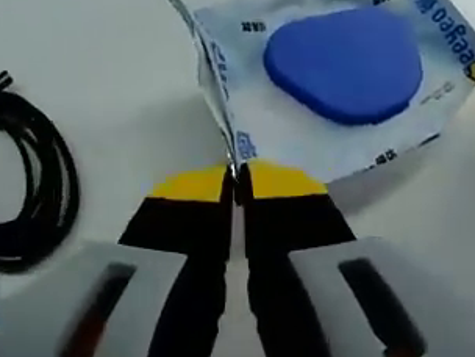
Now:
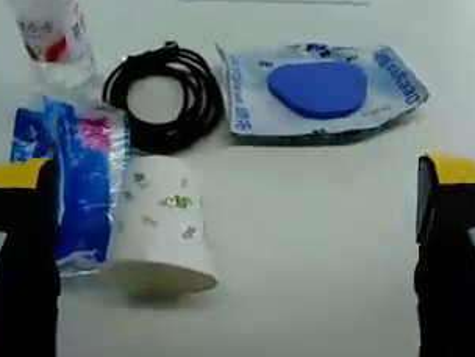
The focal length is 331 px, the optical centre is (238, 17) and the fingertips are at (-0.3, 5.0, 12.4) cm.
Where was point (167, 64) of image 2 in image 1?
[2, 112]
